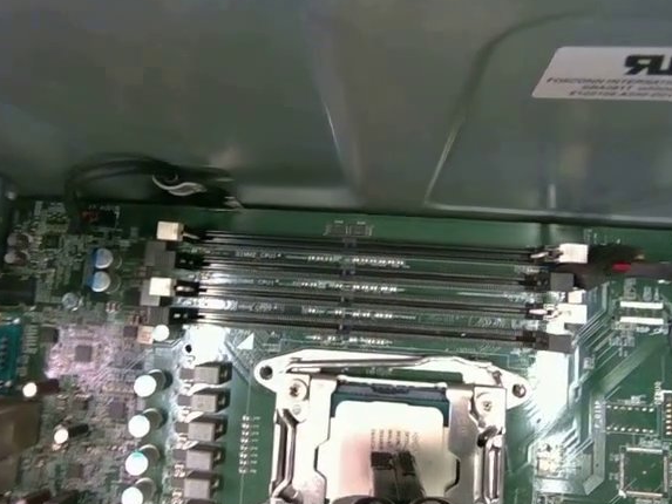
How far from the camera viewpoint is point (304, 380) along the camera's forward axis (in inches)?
6.67

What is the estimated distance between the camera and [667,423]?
0.161 metres

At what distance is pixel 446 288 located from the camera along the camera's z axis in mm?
173

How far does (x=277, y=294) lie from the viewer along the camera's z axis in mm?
179

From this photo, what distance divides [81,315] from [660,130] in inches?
7.84

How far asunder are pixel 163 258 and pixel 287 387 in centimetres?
6.4

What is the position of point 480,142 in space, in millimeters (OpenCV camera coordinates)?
(33, -25, 105)

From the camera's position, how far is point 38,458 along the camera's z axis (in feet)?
0.598

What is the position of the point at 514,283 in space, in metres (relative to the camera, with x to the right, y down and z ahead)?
(0.066, 0.012, 0.170)

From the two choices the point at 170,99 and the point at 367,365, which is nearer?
the point at 170,99

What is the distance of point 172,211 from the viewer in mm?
188

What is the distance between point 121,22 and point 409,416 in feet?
0.468

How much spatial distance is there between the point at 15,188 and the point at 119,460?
11.3cm

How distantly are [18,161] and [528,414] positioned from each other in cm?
19.4

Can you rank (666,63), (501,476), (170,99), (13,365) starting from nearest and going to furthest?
(666,63) → (170,99) → (501,476) → (13,365)

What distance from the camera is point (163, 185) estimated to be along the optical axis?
163 mm

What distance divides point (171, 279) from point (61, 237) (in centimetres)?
6.2

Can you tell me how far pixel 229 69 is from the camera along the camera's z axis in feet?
0.277

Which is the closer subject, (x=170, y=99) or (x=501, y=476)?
(x=170, y=99)

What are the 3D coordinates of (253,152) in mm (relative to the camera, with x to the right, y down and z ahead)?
(-23, -28, 131)

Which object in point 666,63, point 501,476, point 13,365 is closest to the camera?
point 666,63

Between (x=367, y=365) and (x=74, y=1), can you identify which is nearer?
(x=74, y=1)

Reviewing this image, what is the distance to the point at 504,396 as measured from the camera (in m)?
0.163
